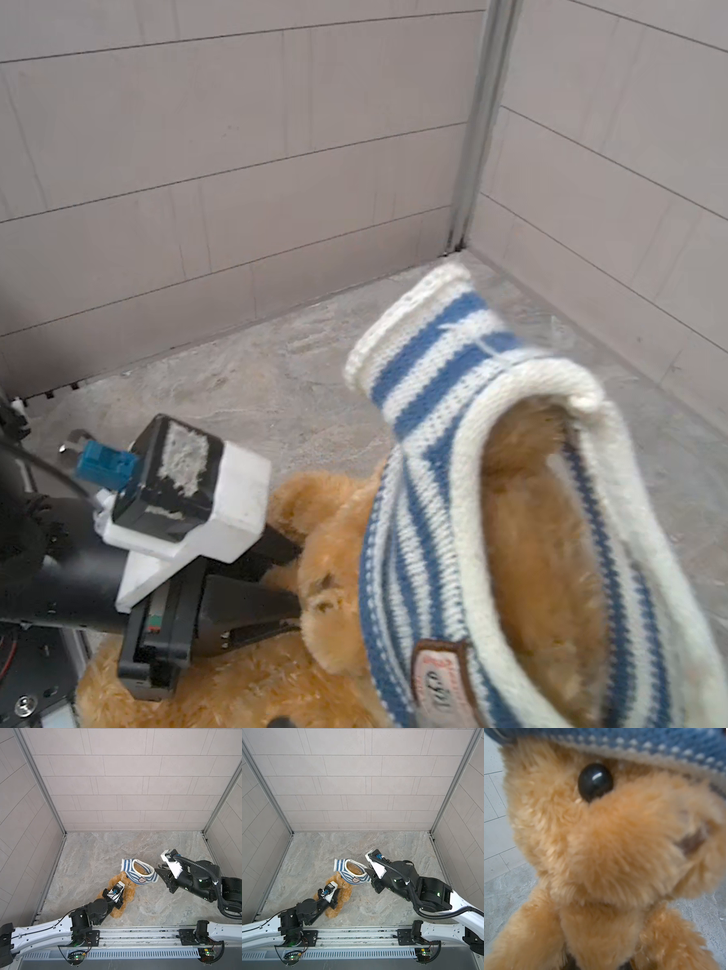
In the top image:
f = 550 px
- Depth check: is the small brown-edged badge seen at (x=440, y=679) in front of point (x=431, y=288) from the camera's point of view?
a. Yes b. No
- a
- Depth estimate for point (x=40, y=8), please.
a. 172 centimetres b. 96 centimetres c. 53 centimetres
- c
- Point (x=284, y=263) is how far from the camera?
a. 83 centimetres b. 117 centimetres c. 164 centimetres
- a
